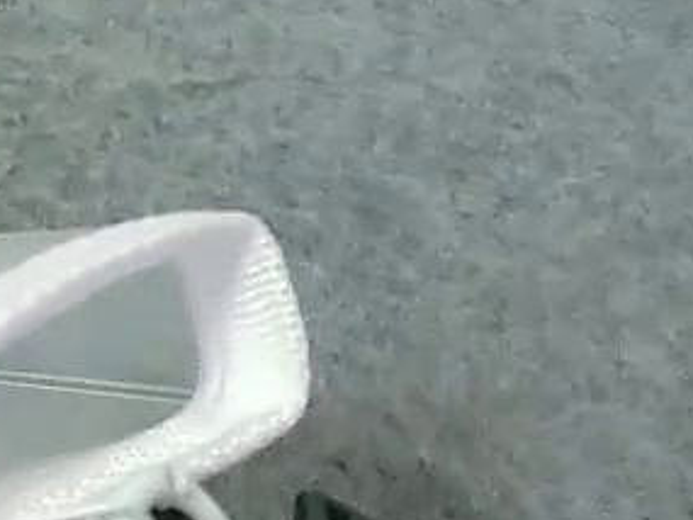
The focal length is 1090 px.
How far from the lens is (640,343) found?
355 mm

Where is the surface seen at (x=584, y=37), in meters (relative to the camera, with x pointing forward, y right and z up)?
(0.427, 0.092, 0.086)

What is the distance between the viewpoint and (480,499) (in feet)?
1.03

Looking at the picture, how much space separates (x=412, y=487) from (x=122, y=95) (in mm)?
168

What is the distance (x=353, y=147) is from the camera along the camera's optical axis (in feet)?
1.25

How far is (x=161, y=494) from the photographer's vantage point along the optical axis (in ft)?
0.39

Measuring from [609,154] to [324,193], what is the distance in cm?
10.7

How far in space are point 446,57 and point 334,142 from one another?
6.1cm

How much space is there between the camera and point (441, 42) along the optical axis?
16.23 inches

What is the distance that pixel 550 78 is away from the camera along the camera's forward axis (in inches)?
16.22

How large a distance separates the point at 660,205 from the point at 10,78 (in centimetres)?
22.9

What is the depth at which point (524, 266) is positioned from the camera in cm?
36.2

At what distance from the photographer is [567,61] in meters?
0.42

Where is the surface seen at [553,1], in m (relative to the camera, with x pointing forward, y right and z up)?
(0.436, 0.081, 0.102)

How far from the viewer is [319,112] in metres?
0.39

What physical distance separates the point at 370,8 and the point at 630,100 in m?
0.10

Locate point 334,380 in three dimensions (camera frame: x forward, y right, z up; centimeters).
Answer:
(32.9, -0.4, -3.6)
